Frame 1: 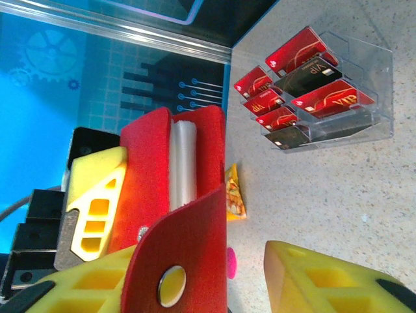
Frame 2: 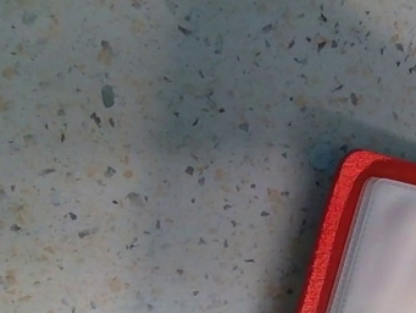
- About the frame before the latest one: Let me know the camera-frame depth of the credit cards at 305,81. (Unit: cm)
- Somewhere near 31.6 cm.
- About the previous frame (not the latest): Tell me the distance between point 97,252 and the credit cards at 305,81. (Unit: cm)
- Straight line: 29.5 cm.
